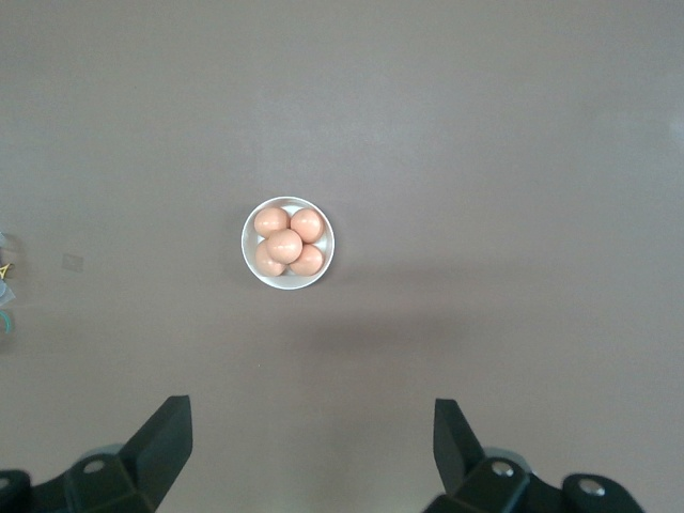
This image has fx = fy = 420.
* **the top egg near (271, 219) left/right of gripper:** Left
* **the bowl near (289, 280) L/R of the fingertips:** Left
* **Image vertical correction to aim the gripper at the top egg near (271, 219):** Up
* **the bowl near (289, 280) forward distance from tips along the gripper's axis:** 38 cm
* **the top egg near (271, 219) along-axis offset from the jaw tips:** 37 cm
